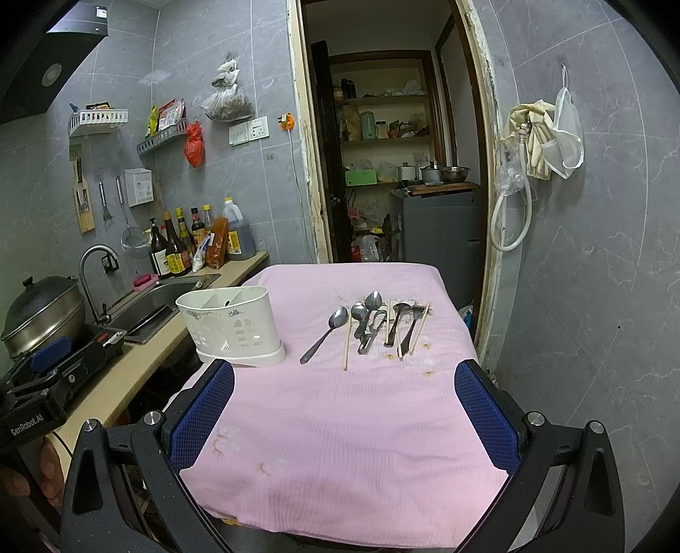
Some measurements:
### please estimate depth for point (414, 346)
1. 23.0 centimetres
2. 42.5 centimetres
2.

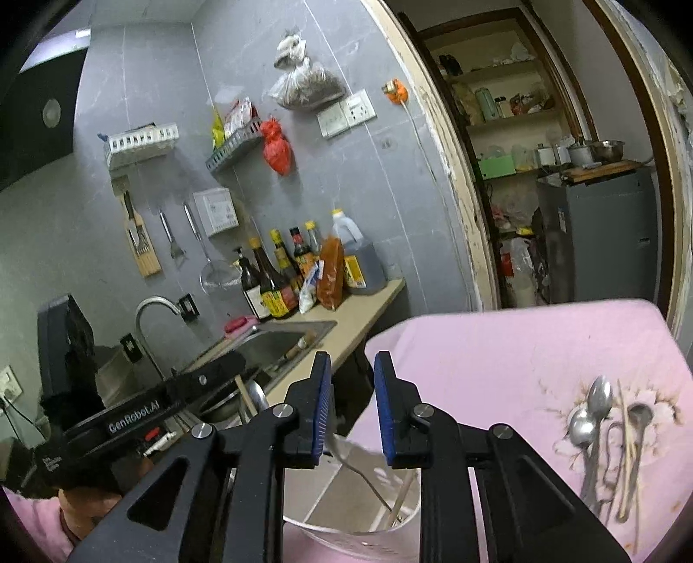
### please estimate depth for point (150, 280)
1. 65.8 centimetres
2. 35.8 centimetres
1.

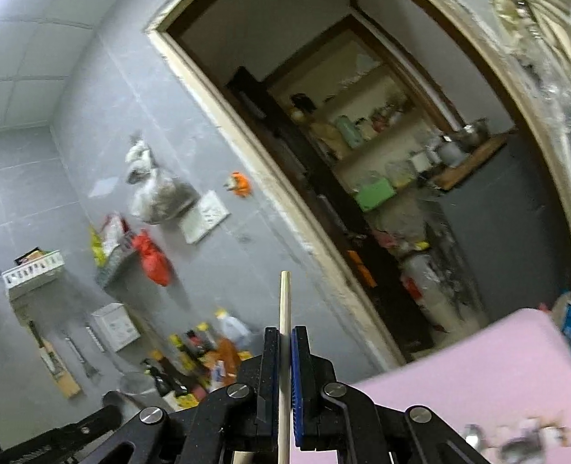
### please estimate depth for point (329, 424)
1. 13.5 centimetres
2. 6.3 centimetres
2.

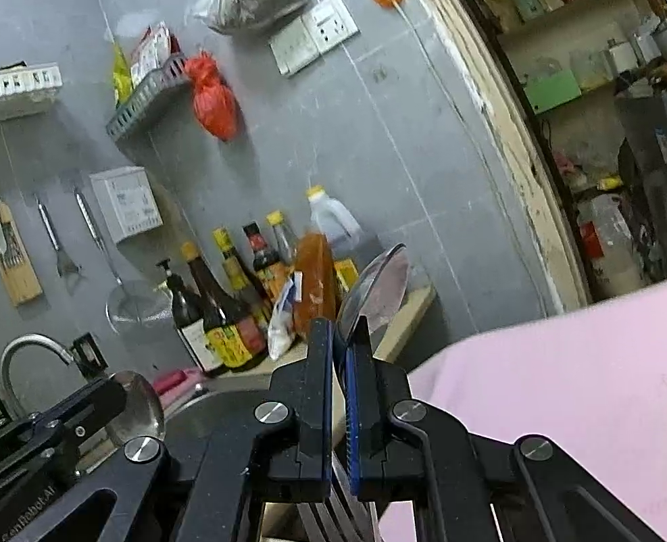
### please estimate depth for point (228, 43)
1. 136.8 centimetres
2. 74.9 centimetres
2.

